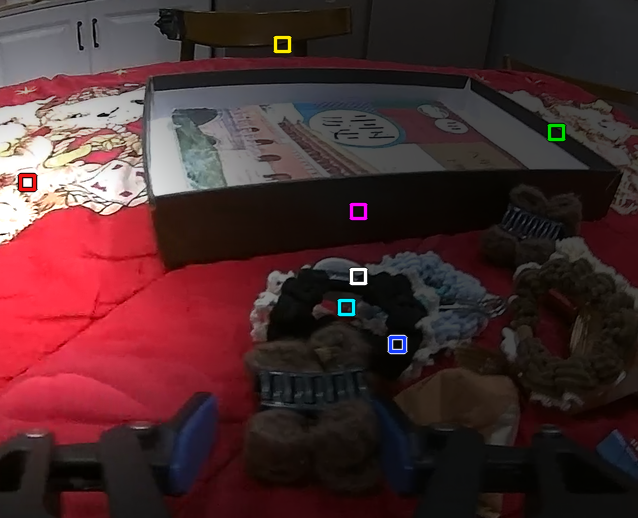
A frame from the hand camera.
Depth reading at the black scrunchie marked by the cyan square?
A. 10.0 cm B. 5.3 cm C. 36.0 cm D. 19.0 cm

D

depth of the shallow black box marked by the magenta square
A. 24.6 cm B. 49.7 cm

A

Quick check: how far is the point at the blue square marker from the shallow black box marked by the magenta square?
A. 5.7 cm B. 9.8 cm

B

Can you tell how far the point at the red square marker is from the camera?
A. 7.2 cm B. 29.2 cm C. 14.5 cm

B

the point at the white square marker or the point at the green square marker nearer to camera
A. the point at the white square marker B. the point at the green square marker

A

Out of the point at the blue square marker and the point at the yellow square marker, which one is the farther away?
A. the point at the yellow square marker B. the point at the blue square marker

A

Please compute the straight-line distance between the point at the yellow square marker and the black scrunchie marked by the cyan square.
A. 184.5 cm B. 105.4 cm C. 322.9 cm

B

